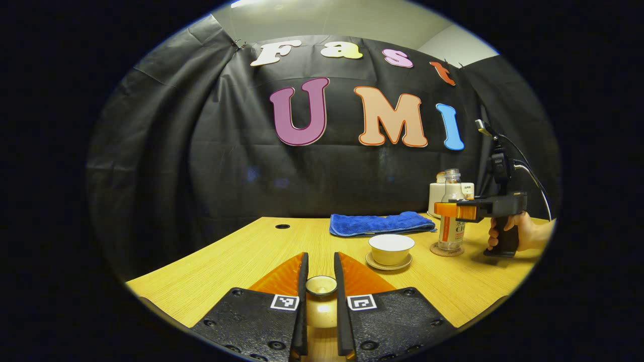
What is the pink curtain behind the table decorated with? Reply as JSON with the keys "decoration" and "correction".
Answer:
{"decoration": "large colourful letters", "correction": "The curtain is black, not pink."}
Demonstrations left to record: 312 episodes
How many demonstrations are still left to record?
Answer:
There are 312 episodes still left to record.
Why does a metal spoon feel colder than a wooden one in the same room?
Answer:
Metal conducts heat away from your hand faster than wood does.
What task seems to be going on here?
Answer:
Someone seems to be using hand-held grippers to handle a bottle and a small cup-like object on a table.
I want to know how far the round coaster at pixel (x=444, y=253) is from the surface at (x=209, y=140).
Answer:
~91.3 cm.
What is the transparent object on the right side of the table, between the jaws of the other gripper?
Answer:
A clear bottle
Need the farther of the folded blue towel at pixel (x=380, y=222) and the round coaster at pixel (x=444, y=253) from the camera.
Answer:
The folded blue towel.
